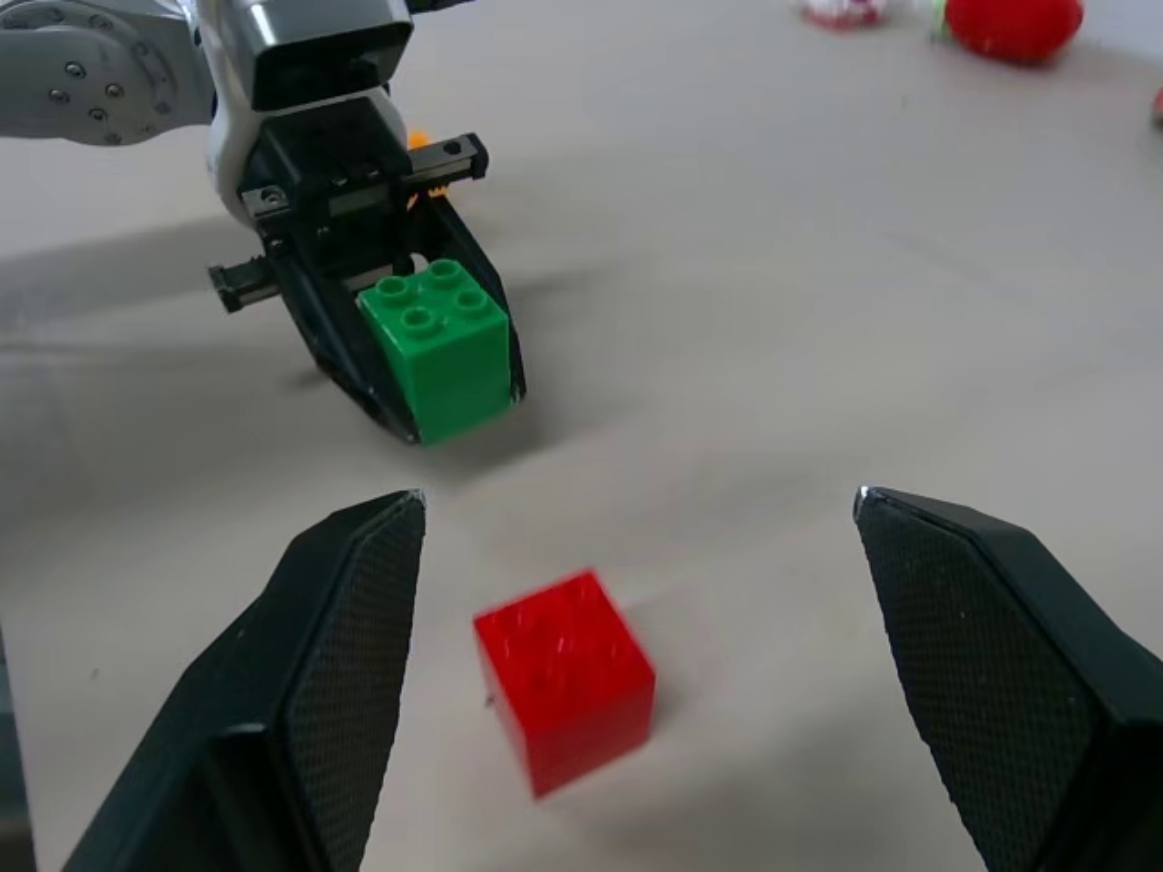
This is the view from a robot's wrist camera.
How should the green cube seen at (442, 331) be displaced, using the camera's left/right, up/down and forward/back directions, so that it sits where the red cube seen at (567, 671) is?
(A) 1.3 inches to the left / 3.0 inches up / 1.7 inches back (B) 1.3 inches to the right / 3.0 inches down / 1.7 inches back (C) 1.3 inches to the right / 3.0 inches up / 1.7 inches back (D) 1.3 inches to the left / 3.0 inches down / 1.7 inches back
B
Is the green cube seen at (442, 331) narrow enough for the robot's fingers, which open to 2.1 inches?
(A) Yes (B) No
A
